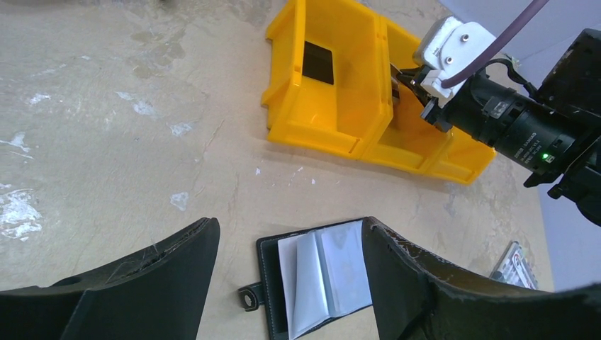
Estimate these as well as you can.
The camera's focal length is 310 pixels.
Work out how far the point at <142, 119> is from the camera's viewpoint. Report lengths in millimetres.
276
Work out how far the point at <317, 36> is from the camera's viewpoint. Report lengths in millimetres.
404
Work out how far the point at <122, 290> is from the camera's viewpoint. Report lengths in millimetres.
70
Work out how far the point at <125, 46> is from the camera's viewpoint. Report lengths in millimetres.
282
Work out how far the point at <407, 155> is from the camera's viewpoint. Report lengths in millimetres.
399
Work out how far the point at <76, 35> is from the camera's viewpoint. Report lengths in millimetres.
261
